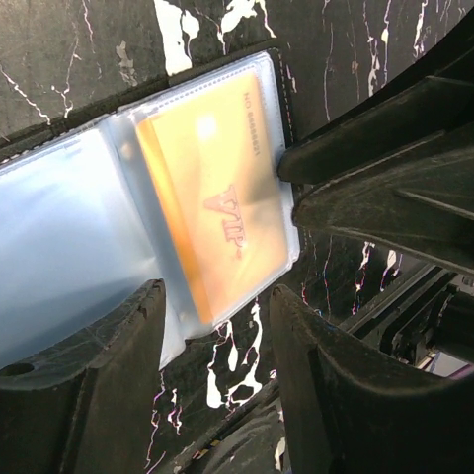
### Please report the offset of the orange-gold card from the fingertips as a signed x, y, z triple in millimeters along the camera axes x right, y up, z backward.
(-4, 51, -1)

